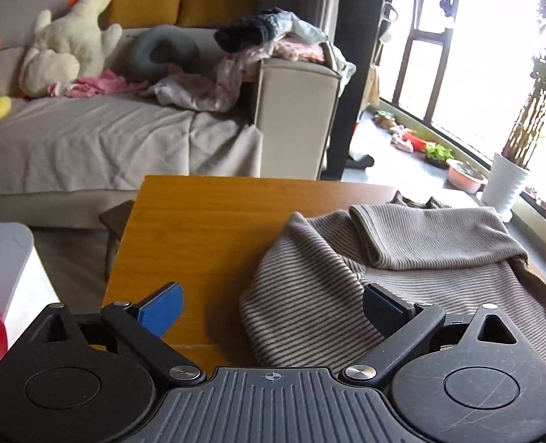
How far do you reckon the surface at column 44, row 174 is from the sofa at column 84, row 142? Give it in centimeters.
roughly 19.8 centimeters
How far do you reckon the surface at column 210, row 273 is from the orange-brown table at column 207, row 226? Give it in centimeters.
roughly 7.1 centimeters
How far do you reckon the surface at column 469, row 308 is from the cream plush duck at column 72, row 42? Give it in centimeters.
roughly 151.9 centimeters
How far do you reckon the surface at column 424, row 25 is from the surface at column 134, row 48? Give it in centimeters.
roughly 314.0 centimeters
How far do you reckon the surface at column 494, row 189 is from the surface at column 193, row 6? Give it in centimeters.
roughly 208.3 centimeters
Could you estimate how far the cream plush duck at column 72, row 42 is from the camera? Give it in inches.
The camera is 35.5 inches from the cream plush duck at column 72, row 42.
